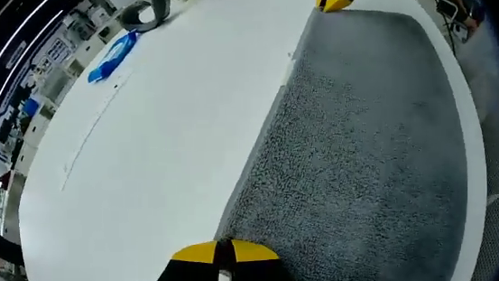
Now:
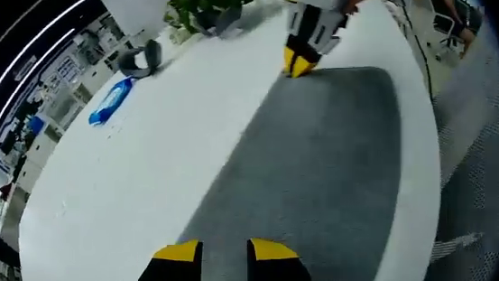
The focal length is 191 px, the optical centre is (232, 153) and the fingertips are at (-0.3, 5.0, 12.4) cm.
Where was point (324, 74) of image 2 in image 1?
[357, 13]
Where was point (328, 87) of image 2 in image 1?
[364, 24]
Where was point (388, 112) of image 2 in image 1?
[429, 53]
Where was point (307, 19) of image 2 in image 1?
out of view
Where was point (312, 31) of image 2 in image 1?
out of view
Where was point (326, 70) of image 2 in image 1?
[358, 11]
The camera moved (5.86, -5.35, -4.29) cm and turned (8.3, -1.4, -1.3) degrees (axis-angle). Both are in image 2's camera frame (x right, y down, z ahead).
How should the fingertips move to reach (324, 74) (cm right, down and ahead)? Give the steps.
In image 1: (357, 13)
Lens distortion: too large to triangulate
Depth by eye ~ 24.5 cm
Right of the camera ~ 13.8 cm
Down from the camera ~ -11.9 cm
From the fingertips = (right, down, depth) - fingertips = (13.8, -11.9, 24.5) - (-0.3, 5.0, 12.4) = (14.1, -16.9, 12.1) cm
Would the fingertips close on that exact spot? no
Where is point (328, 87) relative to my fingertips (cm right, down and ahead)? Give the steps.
In image 1: (364, 24)
Lens distortion: too large to triangulate
Depth by eye ~ 22.8 cm
Right of the camera ~ 13.3 cm
Down from the camera ~ -9.2 cm
From the fingertips = (right, down, depth) - fingertips = (13.3, -9.2, 22.8) - (-0.3, 5.0, 12.4) = (13.6, -14.2, 10.4) cm
Would the fingertips close on that exact spot? no
